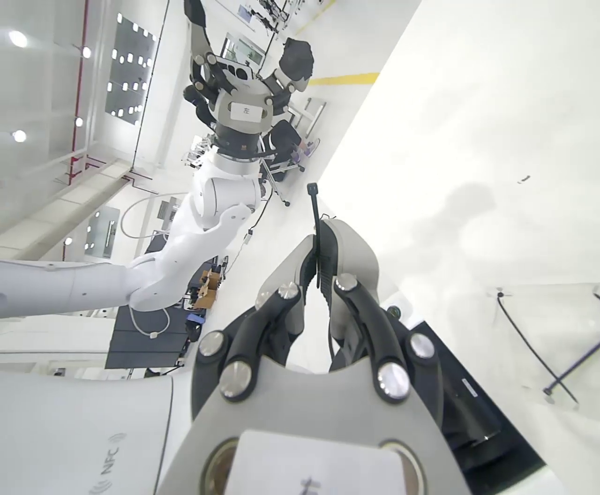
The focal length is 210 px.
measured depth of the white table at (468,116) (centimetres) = 32.7
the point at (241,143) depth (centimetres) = 28.7
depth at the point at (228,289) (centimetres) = 377.1
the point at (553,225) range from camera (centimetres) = 21.5
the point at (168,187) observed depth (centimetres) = 613.6
